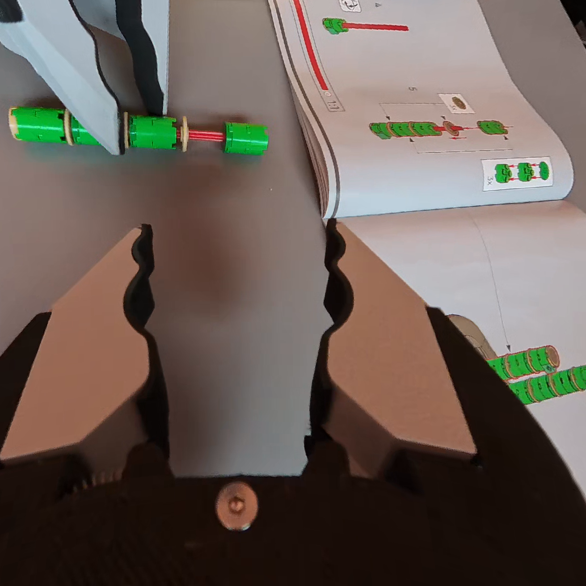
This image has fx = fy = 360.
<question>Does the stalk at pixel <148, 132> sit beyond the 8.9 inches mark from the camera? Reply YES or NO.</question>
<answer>NO</answer>
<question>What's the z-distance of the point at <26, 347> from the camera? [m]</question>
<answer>0.074 metres</answer>
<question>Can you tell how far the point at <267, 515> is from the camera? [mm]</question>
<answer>53 millimetres</answer>
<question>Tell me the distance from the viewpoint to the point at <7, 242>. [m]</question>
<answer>0.143 metres</answer>
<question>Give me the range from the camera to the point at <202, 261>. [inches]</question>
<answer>6.8 inches</answer>
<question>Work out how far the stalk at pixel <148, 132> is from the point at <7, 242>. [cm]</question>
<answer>8.2 centimetres</answer>
